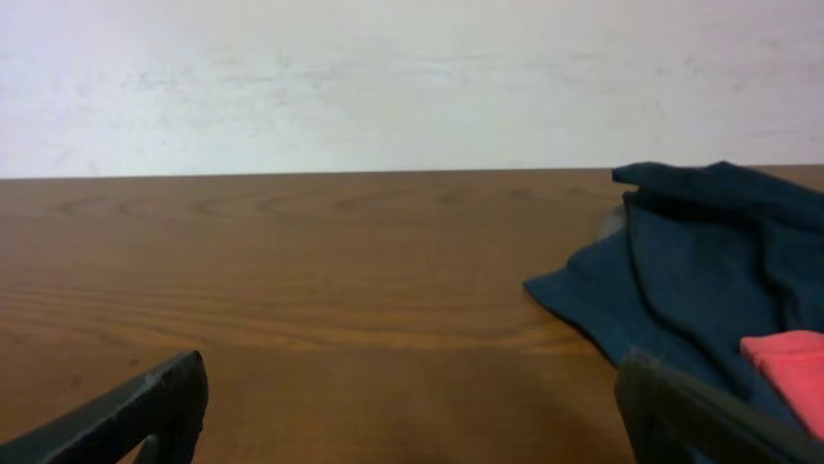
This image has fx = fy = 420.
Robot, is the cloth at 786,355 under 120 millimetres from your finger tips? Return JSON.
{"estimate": false}

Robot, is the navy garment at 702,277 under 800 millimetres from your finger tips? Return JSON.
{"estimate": true}

